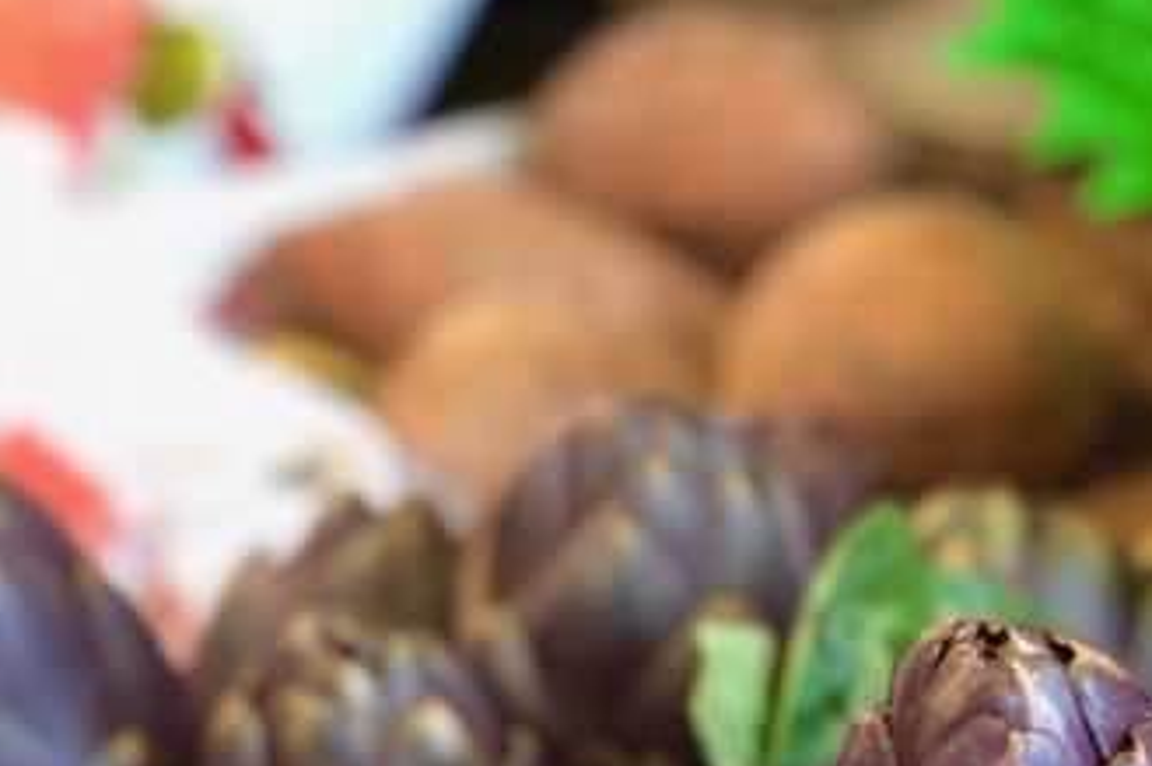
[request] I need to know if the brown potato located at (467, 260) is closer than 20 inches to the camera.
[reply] no
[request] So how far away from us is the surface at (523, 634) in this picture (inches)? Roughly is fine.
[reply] 30 inches
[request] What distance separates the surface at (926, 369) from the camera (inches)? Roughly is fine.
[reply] 41 inches
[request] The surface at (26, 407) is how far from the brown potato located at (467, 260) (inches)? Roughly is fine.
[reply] 7 inches
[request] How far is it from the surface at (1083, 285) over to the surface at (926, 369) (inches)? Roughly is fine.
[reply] 2 inches
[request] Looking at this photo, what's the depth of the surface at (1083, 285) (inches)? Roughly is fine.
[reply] 42 inches
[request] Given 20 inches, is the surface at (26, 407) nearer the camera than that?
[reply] no
